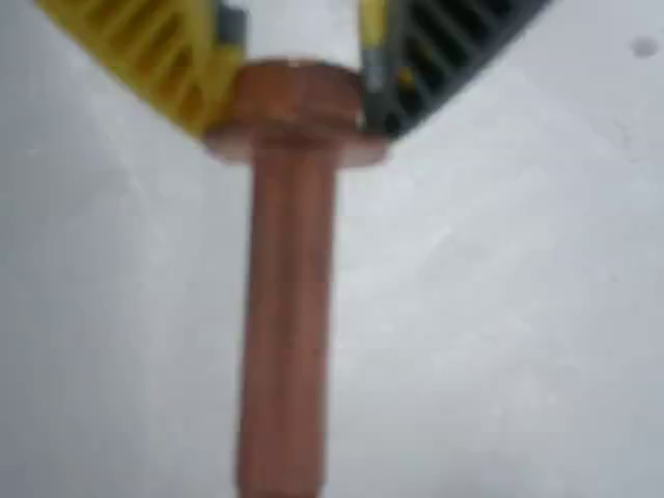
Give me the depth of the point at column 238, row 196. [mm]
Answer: About 163 mm
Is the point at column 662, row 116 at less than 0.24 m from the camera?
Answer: Yes
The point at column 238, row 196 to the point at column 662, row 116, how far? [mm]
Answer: About 154 mm
